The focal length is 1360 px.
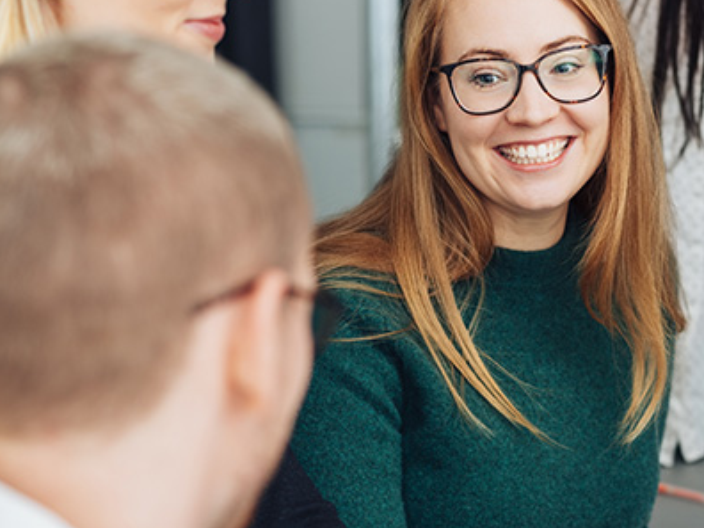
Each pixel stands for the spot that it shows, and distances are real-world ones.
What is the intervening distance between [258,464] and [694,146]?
3.88 feet

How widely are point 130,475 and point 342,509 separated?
0.59 m

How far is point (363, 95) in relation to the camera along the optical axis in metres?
3.08

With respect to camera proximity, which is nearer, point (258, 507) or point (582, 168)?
point (258, 507)

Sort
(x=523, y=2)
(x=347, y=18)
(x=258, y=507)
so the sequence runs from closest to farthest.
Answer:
(x=258, y=507), (x=523, y=2), (x=347, y=18)

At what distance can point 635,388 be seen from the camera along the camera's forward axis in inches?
55.4

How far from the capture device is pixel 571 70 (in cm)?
137

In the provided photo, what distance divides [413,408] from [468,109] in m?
0.31

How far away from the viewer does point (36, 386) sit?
2.12ft

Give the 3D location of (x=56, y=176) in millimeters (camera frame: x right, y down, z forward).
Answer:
(-133, -39, 620)

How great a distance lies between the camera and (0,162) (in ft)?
2.05

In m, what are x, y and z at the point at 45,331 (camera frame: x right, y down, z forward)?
(-0.14, 0.03, 0.63)

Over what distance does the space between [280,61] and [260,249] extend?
2.48 meters

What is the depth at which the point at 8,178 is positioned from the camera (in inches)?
24.5

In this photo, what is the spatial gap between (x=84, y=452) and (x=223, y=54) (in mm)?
2288

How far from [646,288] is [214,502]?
33.3 inches

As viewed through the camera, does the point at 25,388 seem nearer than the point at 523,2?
Yes

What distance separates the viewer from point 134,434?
66 cm

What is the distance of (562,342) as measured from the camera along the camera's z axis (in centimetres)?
140

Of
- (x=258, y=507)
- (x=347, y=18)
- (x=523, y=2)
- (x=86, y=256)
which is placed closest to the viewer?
(x=86, y=256)

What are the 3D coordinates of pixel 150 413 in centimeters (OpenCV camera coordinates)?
(-10, 7, 66)

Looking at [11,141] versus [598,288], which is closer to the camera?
[11,141]

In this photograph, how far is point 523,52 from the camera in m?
1.36
